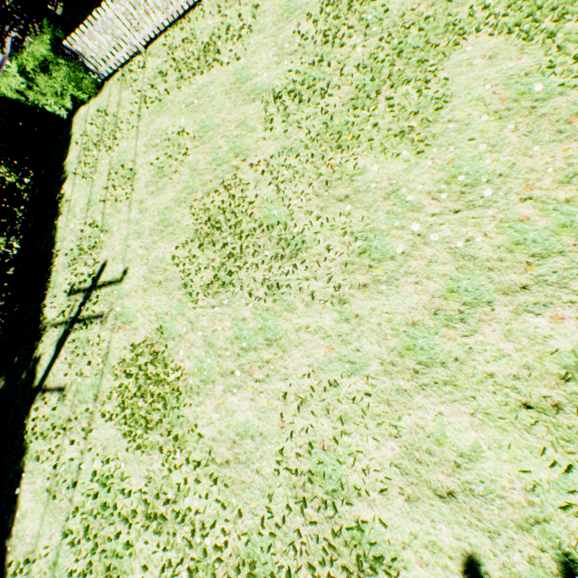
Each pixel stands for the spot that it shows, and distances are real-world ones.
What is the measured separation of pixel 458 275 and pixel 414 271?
50 cm

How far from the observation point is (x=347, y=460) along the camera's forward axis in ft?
11.6

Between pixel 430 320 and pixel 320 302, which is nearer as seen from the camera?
pixel 430 320

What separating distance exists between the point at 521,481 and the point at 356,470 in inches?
63.6

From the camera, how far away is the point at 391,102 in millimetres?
4742

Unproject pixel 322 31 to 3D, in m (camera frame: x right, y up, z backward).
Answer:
(0.70, 5.33, -5.98)

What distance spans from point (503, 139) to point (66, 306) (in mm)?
9274

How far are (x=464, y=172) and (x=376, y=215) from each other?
1.24 meters

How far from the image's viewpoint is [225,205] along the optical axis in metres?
5.73

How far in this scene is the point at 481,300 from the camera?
3.40 m

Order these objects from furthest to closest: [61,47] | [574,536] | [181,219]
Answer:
[61,47] > [181,219] > [574,536]

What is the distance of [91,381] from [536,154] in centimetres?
830

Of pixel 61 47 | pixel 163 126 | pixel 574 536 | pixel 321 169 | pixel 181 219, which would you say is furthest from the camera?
pixel 61 47

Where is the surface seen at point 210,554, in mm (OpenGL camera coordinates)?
(-1052, -3581, -3891)

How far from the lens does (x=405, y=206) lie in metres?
4.13

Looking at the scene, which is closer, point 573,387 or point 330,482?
point 573,387

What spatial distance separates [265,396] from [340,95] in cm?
536

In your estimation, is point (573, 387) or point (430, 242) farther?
point (430, 242)

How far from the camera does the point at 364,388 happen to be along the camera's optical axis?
3.67 meters

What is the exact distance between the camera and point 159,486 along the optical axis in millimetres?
4543

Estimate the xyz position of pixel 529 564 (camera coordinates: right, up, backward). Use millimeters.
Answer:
(2202, -2525, -2645)

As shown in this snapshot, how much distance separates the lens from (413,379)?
347 centimetres

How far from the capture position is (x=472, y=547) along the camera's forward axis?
2.84 metres
